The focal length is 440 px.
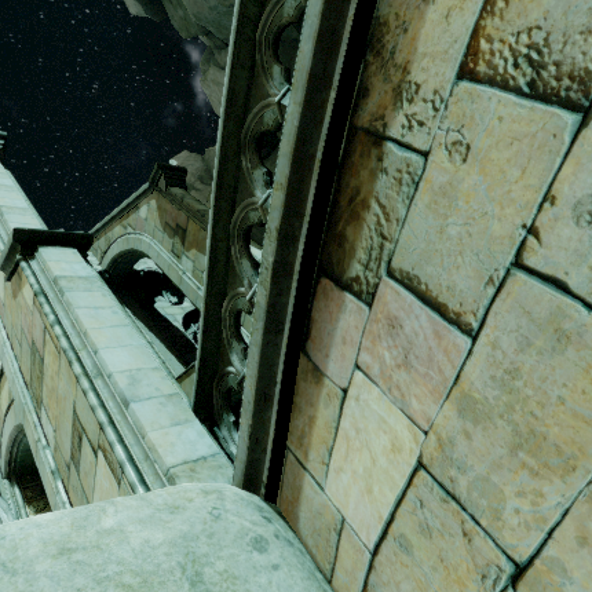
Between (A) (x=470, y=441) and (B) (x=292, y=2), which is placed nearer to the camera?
(A) (x=470, y=441)

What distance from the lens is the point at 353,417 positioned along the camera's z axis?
2.45 metres

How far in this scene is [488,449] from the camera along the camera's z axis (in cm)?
180

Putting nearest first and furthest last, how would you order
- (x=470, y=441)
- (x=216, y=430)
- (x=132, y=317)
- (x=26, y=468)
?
1. (x=470, y=441)
2. (x=216, y=430)
3. (x=26, y=468)
4. (x=132, y=317)

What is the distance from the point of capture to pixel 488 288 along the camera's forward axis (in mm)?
1802

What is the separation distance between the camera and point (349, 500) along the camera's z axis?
98.2 inches

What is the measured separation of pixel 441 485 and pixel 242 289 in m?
2.22

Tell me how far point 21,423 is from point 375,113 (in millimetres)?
7661

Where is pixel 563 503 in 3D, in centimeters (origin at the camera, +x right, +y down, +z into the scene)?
(105, 81, 155)

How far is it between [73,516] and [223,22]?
59.6ft

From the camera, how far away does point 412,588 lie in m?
2.14

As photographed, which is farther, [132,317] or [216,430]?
[132,317]

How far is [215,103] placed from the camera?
22.4 m

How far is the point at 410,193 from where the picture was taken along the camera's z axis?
6.95 ft

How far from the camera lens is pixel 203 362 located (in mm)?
4100

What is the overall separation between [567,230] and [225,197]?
2788mm

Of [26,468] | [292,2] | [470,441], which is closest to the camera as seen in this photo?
[470,441]

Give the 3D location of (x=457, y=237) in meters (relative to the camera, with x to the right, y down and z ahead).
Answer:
(0.73, -0.26, 1.92)

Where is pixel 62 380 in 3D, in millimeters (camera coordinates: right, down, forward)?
(-2568, 975, 5259)

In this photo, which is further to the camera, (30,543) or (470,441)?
(30,543)

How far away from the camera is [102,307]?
538 cm

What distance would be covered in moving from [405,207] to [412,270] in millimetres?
312

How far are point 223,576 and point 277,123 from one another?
2.92 m
